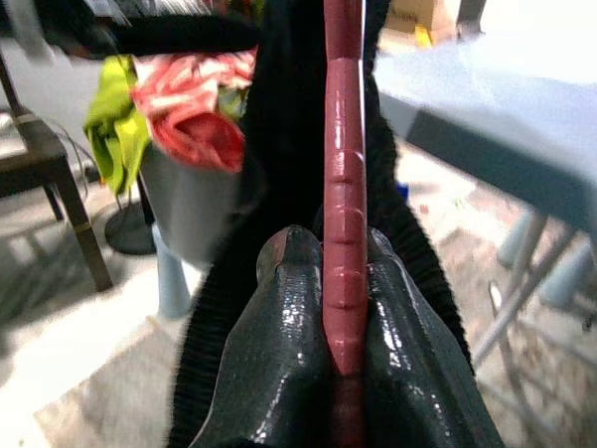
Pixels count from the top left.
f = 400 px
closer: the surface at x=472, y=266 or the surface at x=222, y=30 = surface at x=222, y=30
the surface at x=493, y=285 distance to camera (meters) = 1.140
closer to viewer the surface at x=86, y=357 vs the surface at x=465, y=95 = surface at x=465, y=95
